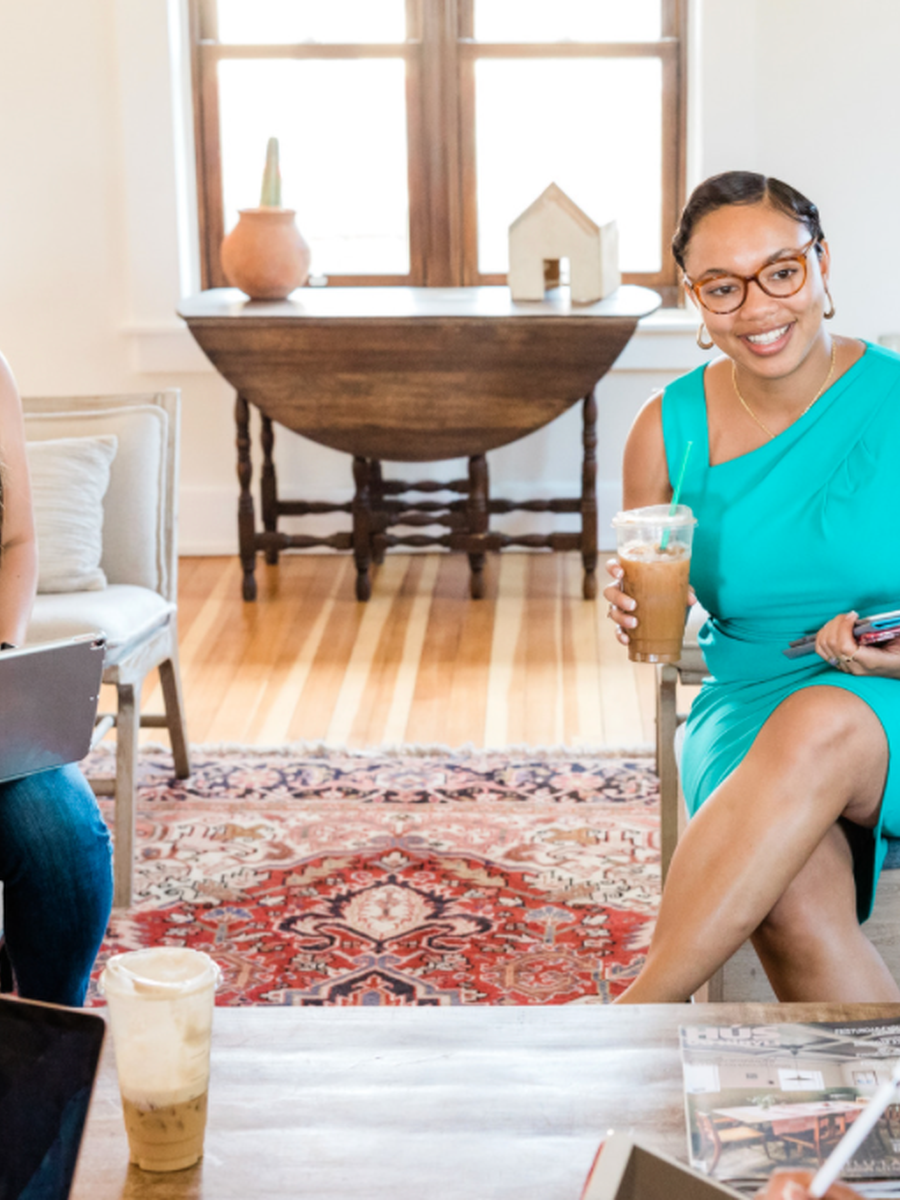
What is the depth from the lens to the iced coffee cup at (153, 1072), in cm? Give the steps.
Edge pixels: (160, 947), (160, 1171)
True size across the line of sight ≈ 16.2 cm
Apparent size = 1171 - 947 = 224 px
Focal length ≈ 1690 px
Depth = focal length · true size / apparent size = 1690 · 16.2 / 224 = 122.2 cm
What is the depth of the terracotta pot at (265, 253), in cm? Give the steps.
Edge pixels: (265, 206), (265, 301)
True size across the line of sight ≈ 23.2 cm
Apparent size = 301 - 206 = 95 px
Depth = focal length · true size / apparent size = 1690 · 23.2 / 95 = 412.7 cm
